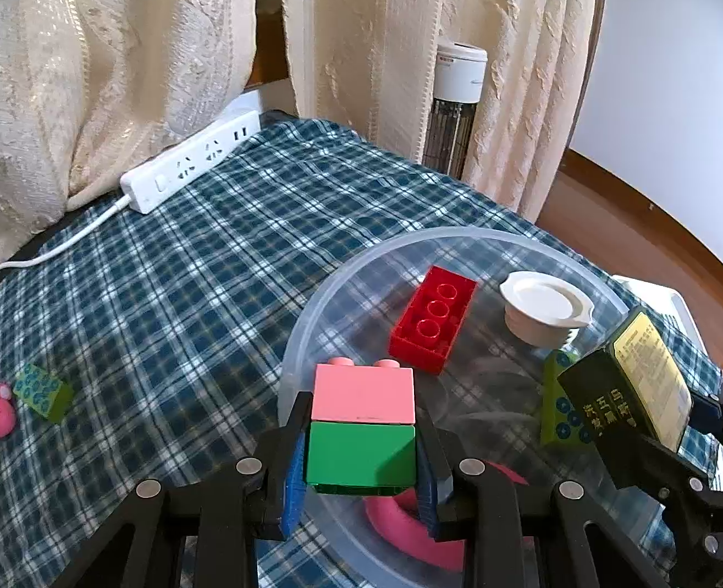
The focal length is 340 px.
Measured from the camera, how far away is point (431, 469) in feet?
0.247

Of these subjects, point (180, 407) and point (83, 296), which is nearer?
point (180, 407)

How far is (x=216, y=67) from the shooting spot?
0.255 meters

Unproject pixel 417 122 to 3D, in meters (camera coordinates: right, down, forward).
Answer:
(0.085, -0.262, 0.464)

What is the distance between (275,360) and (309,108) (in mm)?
424

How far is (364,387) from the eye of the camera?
102 millimetres

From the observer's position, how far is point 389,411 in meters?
0.098

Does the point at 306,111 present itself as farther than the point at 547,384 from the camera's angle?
Yes

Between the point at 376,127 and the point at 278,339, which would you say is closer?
the point at 278,339

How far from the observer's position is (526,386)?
0.180 metres

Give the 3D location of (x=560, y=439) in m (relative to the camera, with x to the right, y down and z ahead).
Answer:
(0.105, 0.074, 0.143)

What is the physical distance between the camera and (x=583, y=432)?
143 millimetres

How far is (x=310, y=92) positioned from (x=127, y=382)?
46.1 cm

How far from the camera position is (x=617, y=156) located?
169.5 cm

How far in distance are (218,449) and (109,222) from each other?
29.0 centimetres

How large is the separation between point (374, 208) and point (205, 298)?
157 mm

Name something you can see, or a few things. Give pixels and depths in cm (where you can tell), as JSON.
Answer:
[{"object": "red brick", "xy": [430, 325], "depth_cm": 18.0}, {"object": "white power strip", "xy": [191, 160], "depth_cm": 31.5}, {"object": "clear plastic bowl", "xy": [302, 336]}, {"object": "pink-and-green block", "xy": [361, 415], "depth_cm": 9.6}, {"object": "pink ring", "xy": [406, 523]}, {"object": "white cup", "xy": [543, 306], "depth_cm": 19.5}]

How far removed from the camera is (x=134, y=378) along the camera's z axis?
176 millimetres
